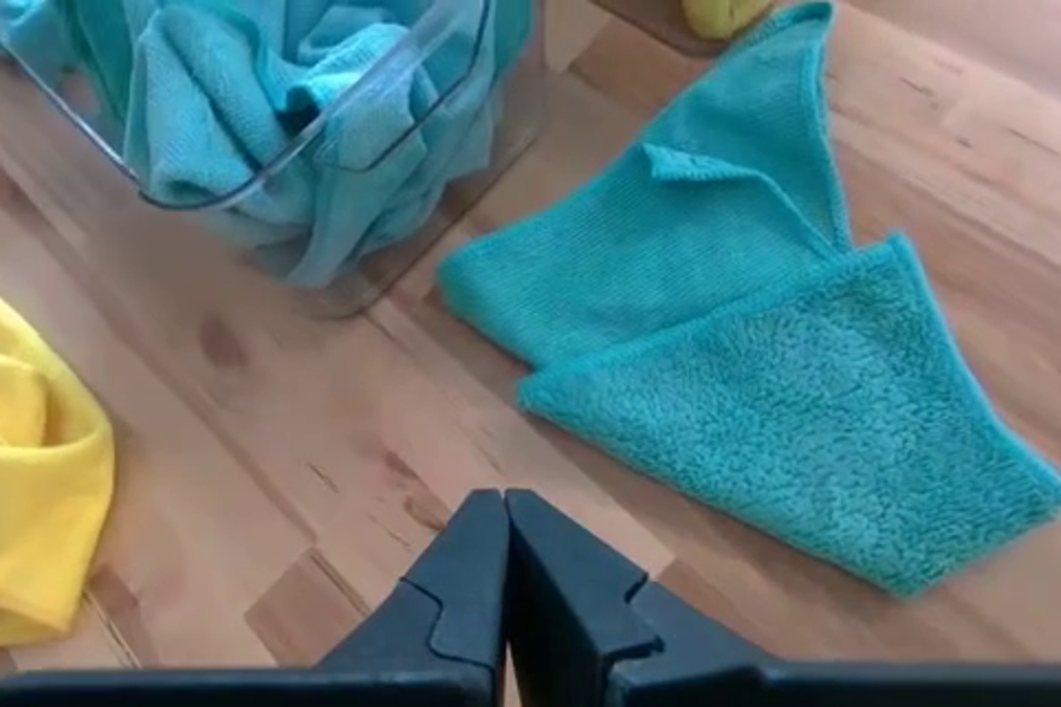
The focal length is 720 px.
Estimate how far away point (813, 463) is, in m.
0.235
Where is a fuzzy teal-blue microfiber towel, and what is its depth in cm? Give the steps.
Location: (734, 342)
Endpoints: (634, 144), (879, 585)
Apparent size = √((879 − 634)² + (585 − 144)²) = 504 px
Physical size ≈ 17.7 cm
Distance from the camera = focal length × physical size ÷ apparent size = 720 × 17.7 ÷ 504 = 25.3 cm
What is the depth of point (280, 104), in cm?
25.9
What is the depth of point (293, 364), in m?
0.313
